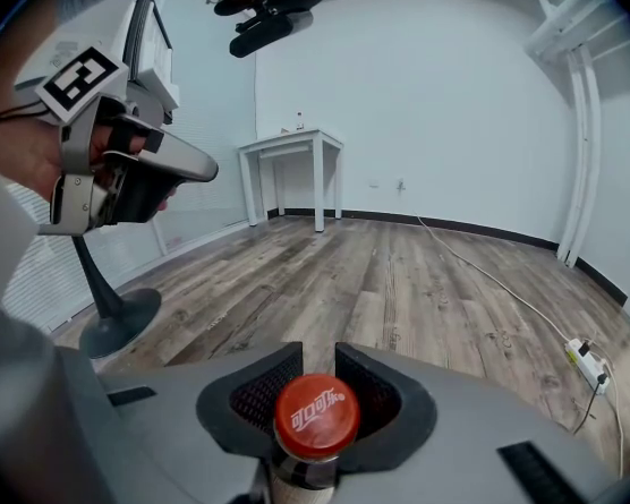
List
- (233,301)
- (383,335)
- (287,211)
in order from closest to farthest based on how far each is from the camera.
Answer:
1. (383,335)
2. (233,301)
3. (287,211)

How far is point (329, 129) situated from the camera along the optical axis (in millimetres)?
1505

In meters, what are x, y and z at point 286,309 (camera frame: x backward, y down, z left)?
(-0.541, 0.190, 0.096)

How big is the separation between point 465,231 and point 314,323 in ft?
5.681

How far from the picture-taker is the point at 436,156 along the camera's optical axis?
3.995ft

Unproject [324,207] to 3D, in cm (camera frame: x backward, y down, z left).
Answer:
(-186.7, -49.2, -10.6)

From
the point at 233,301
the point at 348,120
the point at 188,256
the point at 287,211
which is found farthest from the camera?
the point at 287,211

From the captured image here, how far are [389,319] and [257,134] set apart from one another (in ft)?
6.552

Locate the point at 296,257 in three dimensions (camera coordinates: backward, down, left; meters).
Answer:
(-0.918, 0.030, 0.101)

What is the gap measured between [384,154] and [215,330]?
69.75 inches

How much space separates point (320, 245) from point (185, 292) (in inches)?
30.69

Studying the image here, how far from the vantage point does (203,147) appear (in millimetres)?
1089

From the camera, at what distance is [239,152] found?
1.377 m

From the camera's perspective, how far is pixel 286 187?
1.972 meters

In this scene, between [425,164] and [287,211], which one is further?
[287,211]

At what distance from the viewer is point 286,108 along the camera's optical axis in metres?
1.533

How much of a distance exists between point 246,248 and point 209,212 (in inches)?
21.55

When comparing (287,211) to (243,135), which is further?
(287,211)

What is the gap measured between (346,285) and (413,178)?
134.8cm

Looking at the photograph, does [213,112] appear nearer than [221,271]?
No

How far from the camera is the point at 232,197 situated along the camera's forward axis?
1.468 meters

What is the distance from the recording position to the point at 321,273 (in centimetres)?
75.2

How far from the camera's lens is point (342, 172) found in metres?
1.635
